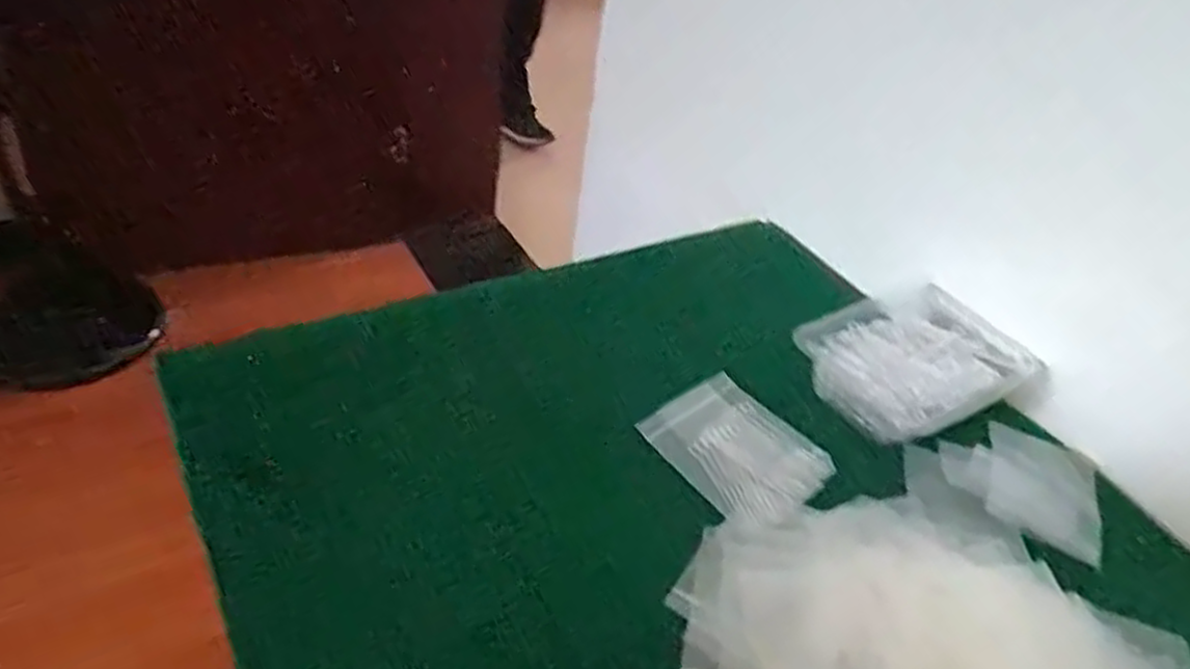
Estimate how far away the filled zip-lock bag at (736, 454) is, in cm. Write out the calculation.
Endpoints: (681, 394), (798, 505)
Physical size ≈ 12.2 cm
Size in the image = sqrt((798 - 681)^2 + (505 - 394)^2) = 161 px
Focal length ≈ 790 px
Depth = focal length * physical size / size in the image = 790 * 12.2 / 161 = 59.9 cm
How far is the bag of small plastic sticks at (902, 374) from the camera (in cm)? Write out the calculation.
Endpoints: (793, 332), (1044, 369)
Physical size ≈ 21.2 cm
Size in the image = sqrt((1044 - 793)^2 + (369 - 332)^2) = 254 px
Depth = focal length * physical size / size in the image = 790 * 21.2 / 254 = 65.9 cm
